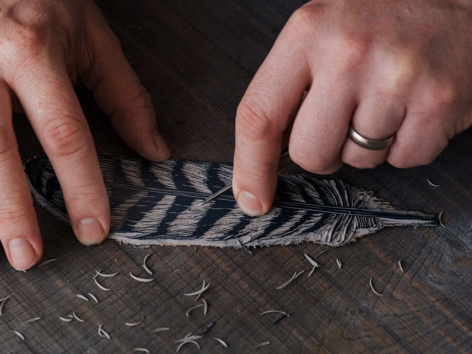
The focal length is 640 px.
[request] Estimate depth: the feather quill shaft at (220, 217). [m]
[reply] Roughly 0.298 m
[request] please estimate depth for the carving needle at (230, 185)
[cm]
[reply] Roughly 30.4 cm
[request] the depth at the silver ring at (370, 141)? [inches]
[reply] Roughly 10.4 in
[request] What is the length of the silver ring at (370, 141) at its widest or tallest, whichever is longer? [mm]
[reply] Roughly 17 mm
